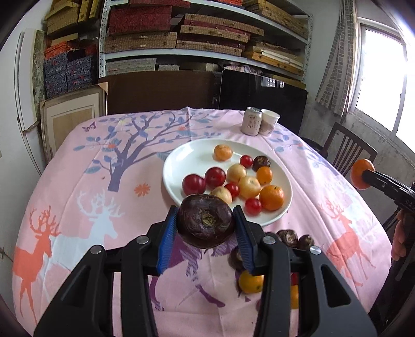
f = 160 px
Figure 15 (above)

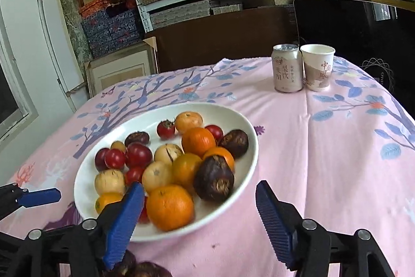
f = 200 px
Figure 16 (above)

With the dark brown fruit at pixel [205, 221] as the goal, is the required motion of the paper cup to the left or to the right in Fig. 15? left
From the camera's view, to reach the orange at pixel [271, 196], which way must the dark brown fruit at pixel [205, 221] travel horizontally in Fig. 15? right
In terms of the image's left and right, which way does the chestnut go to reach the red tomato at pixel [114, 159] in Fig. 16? left
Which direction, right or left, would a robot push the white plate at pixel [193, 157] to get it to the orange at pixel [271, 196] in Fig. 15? right
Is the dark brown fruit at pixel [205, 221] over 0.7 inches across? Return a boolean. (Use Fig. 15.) true
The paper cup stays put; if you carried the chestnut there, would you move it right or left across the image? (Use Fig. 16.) right
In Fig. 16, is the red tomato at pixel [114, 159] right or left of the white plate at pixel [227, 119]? left
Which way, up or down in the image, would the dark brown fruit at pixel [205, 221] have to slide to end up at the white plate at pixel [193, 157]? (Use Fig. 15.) up
